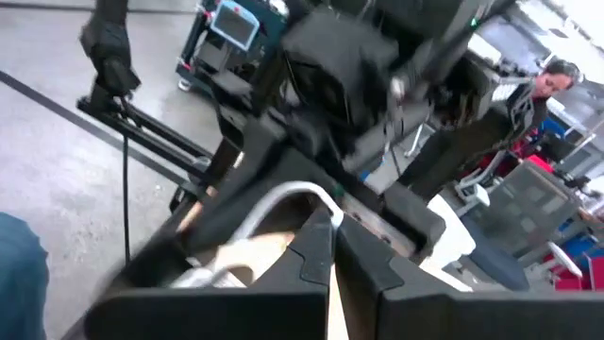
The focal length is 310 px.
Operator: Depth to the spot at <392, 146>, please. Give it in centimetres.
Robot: The camera is 21.2 cm from the spot at <392, 146>.
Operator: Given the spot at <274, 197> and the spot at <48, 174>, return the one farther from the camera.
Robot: The spot at <48, 174> sits farther back.
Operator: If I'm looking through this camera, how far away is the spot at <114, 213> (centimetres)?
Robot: The depth is 127.6 cm.
